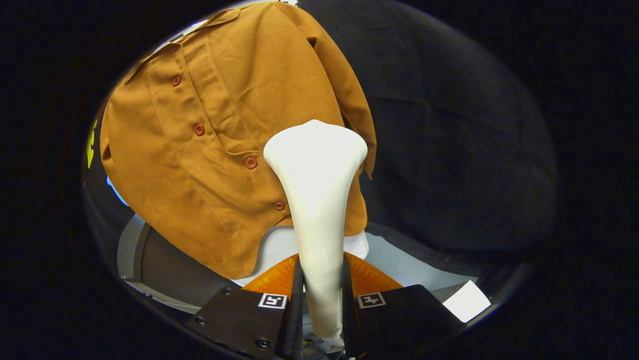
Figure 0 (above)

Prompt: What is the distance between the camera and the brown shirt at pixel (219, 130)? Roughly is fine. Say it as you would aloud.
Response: Fourteen centimetres

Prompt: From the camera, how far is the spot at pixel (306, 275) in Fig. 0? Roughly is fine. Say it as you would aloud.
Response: Eleven centimetres

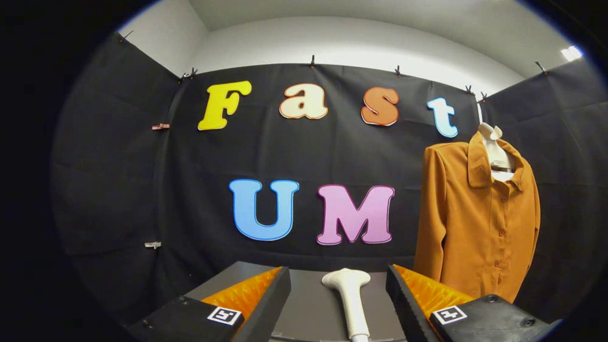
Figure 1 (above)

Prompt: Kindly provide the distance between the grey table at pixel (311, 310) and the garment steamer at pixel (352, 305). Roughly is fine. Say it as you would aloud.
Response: Ten centimetres

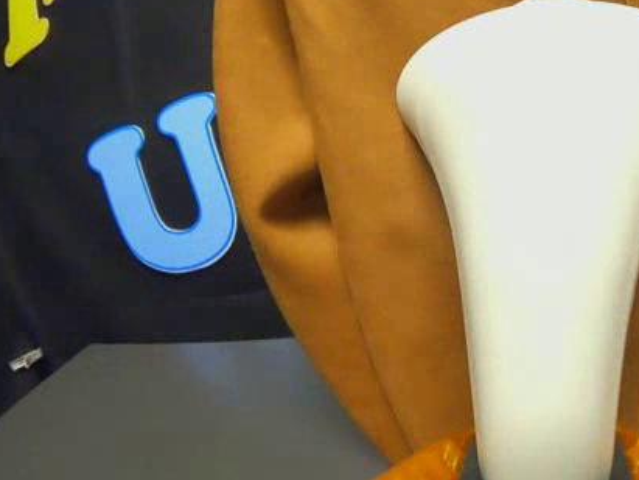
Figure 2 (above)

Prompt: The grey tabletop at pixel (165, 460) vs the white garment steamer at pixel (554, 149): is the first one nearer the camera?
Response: No

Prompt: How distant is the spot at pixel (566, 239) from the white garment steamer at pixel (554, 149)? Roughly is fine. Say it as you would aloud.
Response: Three centimetres

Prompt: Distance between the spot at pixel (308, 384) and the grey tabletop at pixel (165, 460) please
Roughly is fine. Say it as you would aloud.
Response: Fourteen centimetres

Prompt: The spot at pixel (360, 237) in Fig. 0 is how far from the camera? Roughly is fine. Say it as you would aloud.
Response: Thirty centimetres

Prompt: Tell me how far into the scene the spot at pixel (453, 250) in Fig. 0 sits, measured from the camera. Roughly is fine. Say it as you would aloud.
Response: Sixty-six centimetres

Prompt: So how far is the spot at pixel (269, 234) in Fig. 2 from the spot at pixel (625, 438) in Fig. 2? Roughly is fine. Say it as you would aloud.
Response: Sixteen centimetres

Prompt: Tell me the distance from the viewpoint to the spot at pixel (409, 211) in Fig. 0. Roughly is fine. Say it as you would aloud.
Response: Eighty centimetres

